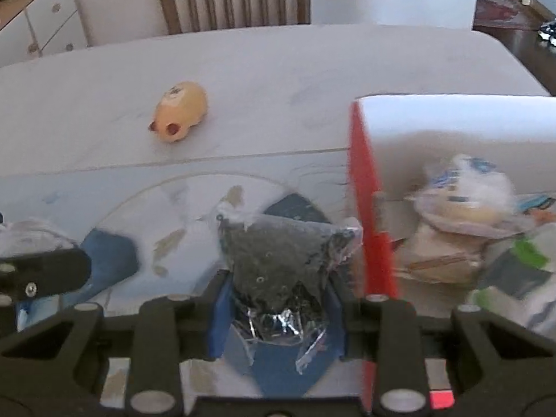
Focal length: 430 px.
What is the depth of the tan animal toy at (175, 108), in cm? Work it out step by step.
Real size ≈ 4.4 cm
Opposite edges: (163, 97), (194, 125)
Size in the image = √((194 - 163)² + (125 - 97)²) = 42 px
Depth = focal length × real size / size in the image = 430 × 4.4 / 42 = 45.0 cm
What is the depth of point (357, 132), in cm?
28.8
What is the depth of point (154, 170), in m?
0.416
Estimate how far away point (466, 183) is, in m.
0.258
